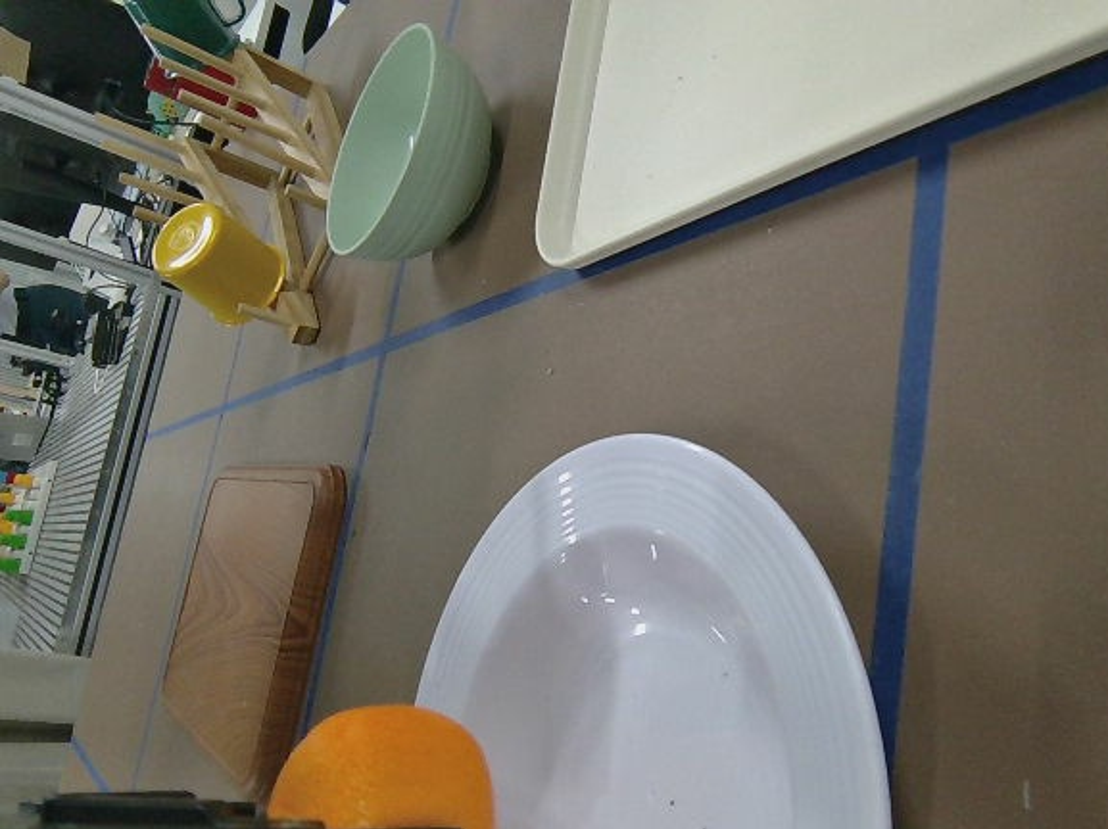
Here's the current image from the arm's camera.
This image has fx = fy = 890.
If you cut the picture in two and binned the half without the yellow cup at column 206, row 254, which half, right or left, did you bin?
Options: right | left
right
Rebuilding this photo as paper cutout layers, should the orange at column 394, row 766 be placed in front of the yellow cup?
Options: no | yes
yes
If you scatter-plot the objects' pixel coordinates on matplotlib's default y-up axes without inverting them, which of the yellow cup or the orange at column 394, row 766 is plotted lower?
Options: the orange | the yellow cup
the yellow cup
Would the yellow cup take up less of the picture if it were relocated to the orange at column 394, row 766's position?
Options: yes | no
no
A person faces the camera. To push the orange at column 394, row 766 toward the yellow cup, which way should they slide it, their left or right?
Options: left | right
right
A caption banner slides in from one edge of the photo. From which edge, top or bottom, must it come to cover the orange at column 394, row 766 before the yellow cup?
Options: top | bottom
bottom
